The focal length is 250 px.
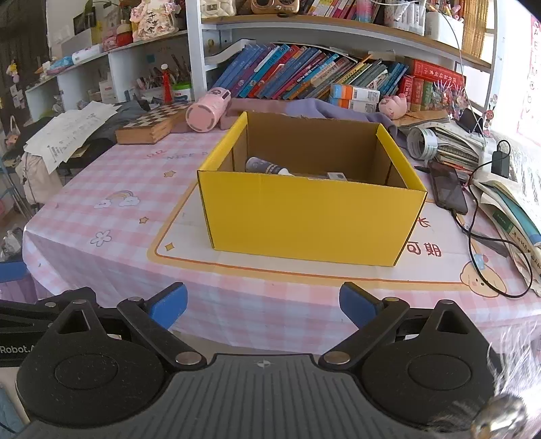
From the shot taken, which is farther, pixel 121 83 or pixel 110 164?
pixel 121 83

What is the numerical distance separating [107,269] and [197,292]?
161 mm

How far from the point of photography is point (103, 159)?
0.57 m

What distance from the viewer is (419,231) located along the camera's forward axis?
0.35m

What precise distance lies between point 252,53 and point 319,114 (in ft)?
1.02

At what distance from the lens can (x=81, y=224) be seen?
373 mm

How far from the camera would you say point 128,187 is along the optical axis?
0.46 metres

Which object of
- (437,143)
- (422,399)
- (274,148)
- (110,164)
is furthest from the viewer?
(110,164)

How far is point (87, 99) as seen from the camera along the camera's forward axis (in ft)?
3.21

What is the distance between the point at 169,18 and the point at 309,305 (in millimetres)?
867

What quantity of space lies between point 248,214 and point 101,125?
2.139ft

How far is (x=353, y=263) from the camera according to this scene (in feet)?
1.00

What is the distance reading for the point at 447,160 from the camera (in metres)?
0.50

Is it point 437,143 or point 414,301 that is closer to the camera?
point 414,301

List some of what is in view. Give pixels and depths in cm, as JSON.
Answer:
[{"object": "chessboard case", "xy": [152, 123], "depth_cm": 60.2}, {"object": "yellow cardboard box", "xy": [304, 216], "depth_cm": 26.5}]

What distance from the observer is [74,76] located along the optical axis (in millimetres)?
851

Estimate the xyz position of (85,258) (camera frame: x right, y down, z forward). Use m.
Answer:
(-0.286, 0.054, 0.334)

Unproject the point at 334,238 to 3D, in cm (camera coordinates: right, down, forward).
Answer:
(8.2, 1.5, 28.0)
